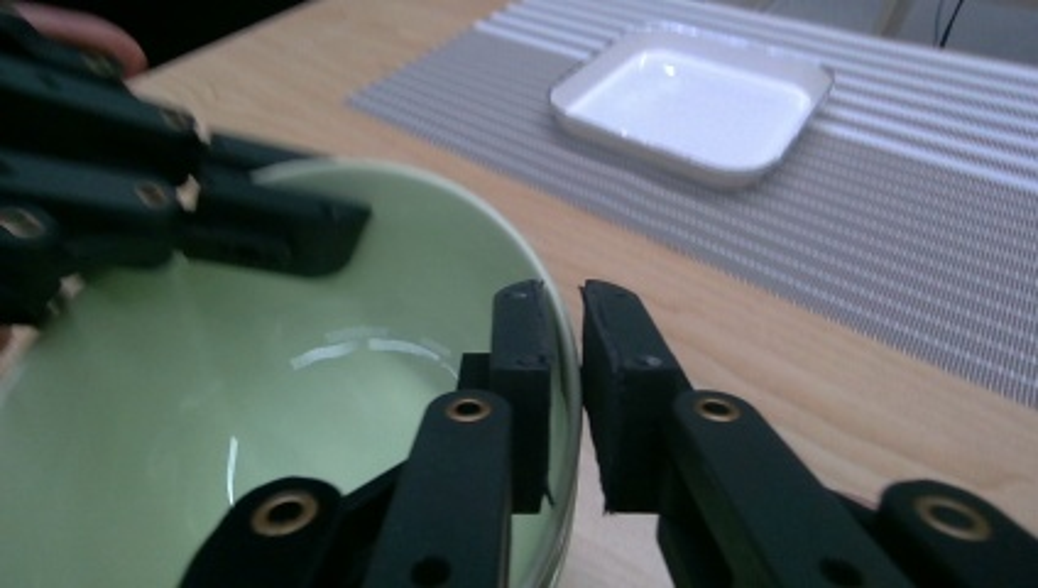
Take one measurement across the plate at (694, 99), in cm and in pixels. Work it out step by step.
Physical size ≈ 14.5 cm
Opposite edges: (592, 59), (795, 137)
Size in the image = √((795 - 592)² + (137 - 59)²) = 217 px
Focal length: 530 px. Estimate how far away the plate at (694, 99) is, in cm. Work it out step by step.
Depth = focal length · physical size / size in the image = 530 · 14.5 / 217 = 35.4 cm
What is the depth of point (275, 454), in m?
0.15
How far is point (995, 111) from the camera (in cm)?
33.8
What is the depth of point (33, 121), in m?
0.12
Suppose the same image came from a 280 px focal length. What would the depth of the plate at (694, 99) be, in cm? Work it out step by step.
Depth = focal length · physical size / size in the image = 280 · 14.5 / 217 = 18.7 cm
